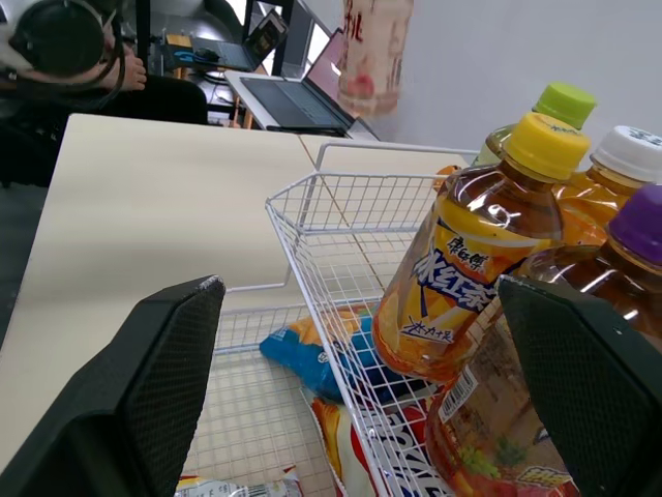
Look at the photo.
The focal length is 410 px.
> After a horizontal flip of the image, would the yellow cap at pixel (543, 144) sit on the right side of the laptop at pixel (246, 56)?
No.
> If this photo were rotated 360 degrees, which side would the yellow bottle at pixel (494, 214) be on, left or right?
Right.
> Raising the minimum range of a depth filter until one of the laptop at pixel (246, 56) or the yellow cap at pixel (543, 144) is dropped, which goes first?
The yellow cap.
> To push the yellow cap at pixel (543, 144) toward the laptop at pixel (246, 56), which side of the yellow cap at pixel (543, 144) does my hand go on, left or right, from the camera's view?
Right.
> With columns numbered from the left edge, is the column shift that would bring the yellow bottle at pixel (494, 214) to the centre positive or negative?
Negative.
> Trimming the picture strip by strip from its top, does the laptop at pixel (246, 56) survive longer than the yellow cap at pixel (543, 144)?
No.
